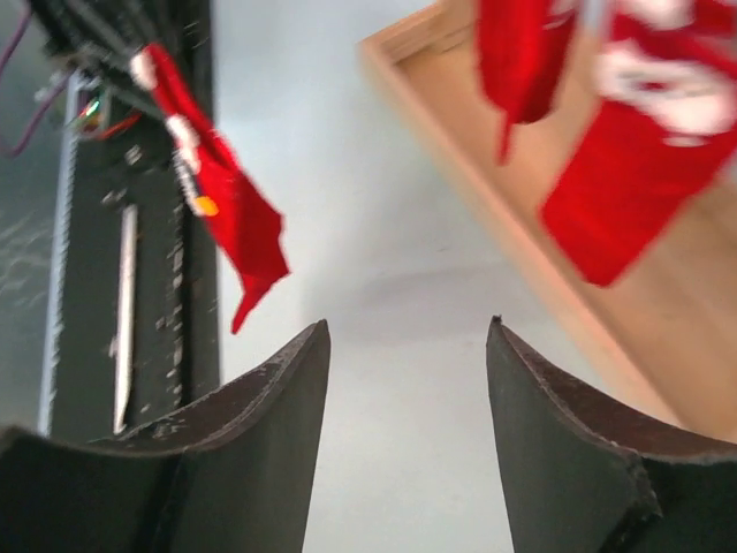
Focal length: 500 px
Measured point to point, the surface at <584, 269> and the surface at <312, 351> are 11.2 in apart.
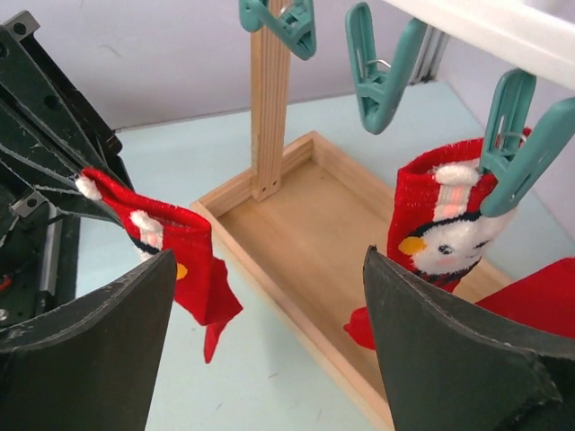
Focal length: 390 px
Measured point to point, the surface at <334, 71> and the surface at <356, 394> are 24.1 in apart.
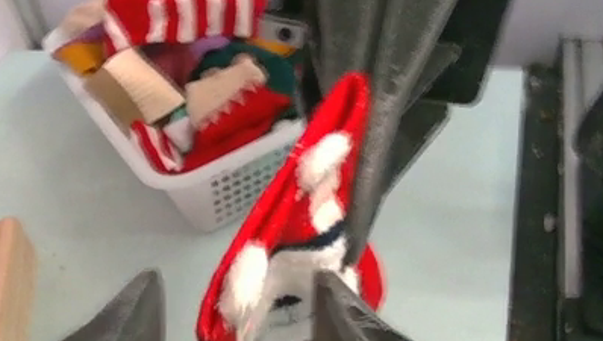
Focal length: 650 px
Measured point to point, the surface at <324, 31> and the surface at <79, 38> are 23.2 in apart.
